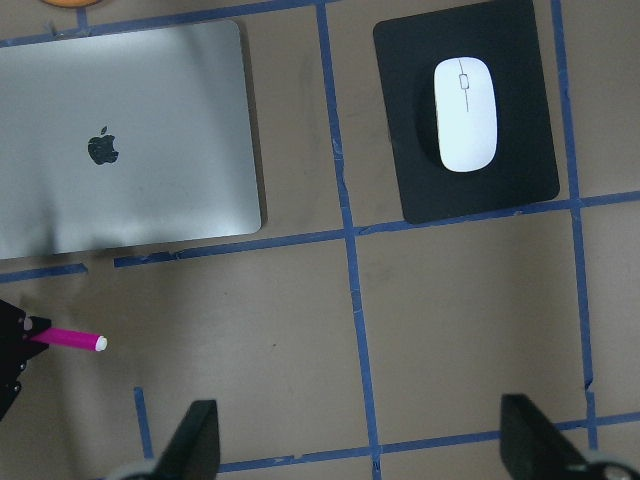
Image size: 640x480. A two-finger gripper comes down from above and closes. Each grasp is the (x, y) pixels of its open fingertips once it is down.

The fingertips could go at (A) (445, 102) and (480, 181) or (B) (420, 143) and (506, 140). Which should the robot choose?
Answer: B

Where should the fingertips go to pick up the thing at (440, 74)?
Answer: [[422, 120], [500, 114]]

